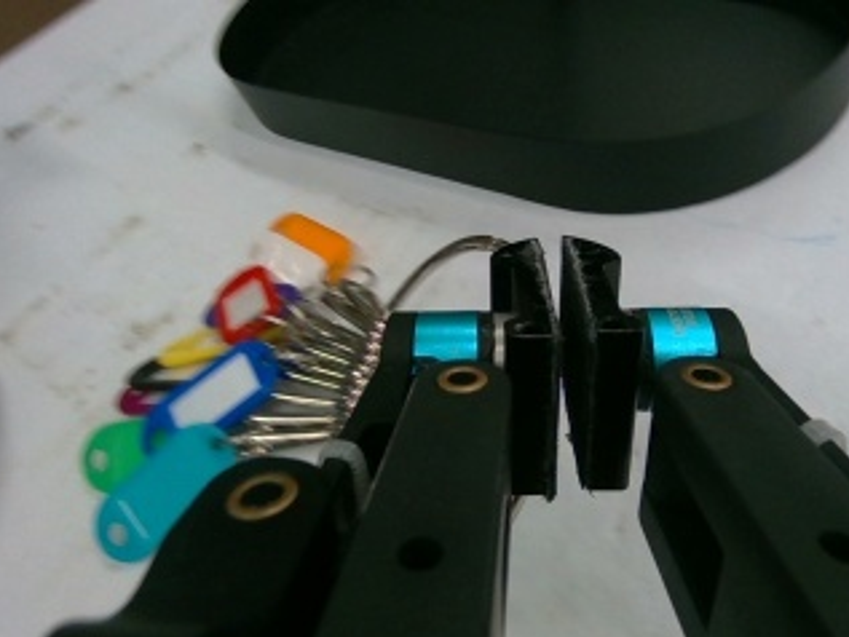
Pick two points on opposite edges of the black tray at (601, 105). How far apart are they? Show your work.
Actual size ≈ 23.5 cm
Opposite edges: (253, 105), (844, 105)
Size in pixels = 844 − 253 = 591 px
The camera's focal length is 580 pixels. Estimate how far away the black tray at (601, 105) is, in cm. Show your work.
Distance from the camera = focal length × actual size / size in pixels = 580 × 23.5 / 591 = 23.1 cm
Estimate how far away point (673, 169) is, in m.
0.17
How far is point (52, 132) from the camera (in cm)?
34.9
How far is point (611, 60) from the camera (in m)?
0.24
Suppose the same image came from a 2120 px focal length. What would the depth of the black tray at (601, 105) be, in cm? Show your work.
Distance from the camera = focal length × actual size / size in pixels = 2120 × 23.5 / 591 = 84.3 cm
